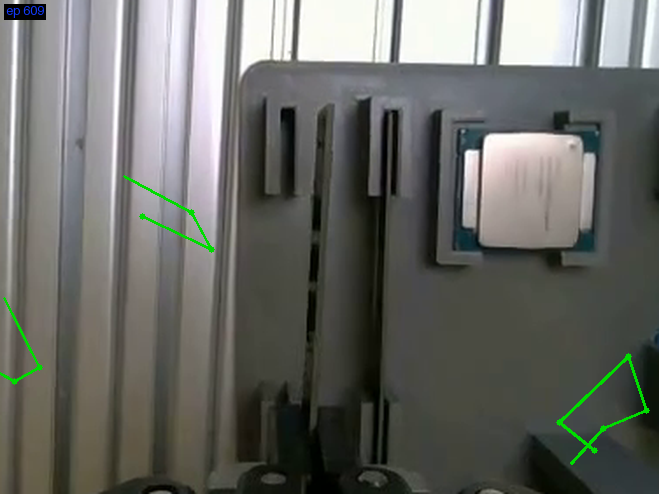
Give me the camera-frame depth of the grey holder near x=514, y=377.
about 11.1 in
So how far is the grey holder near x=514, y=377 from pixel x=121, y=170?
about 6.8 in
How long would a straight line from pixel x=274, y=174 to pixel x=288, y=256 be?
about 1.5 in
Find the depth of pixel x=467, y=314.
about 10.9 in
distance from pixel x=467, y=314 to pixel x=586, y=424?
about 2.6 in
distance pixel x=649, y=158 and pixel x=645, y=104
about 0.8 in
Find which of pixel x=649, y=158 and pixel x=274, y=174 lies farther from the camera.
pixel x=649, y=158
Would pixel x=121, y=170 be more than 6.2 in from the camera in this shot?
yes
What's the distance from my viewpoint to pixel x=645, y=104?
about 10.9 in
